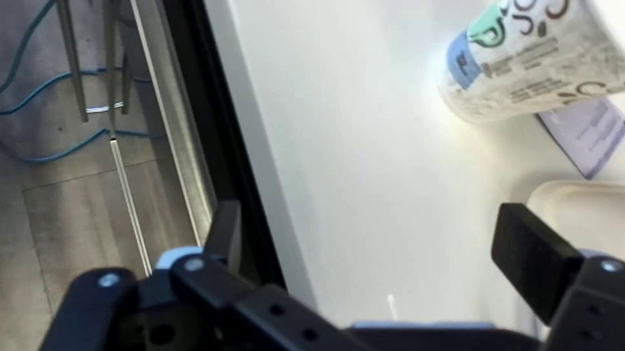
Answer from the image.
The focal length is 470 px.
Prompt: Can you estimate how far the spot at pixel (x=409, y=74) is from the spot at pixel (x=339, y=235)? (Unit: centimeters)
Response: 11.3

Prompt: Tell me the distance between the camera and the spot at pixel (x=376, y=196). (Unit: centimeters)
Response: 27.4

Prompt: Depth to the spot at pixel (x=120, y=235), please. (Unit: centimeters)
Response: 100.2

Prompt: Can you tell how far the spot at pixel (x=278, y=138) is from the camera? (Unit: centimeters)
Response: 25.8

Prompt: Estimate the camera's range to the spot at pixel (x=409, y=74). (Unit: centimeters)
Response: 29.9

